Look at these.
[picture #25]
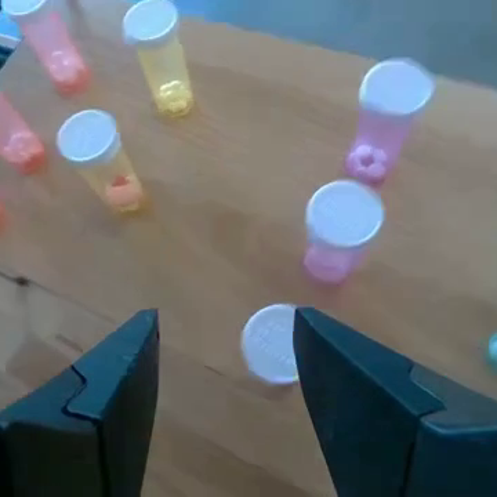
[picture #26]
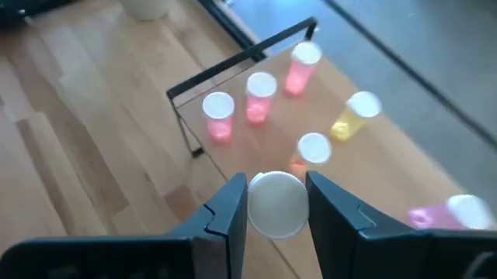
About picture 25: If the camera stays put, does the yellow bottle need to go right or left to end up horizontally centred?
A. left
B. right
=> B.
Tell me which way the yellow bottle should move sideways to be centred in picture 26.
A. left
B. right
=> A.
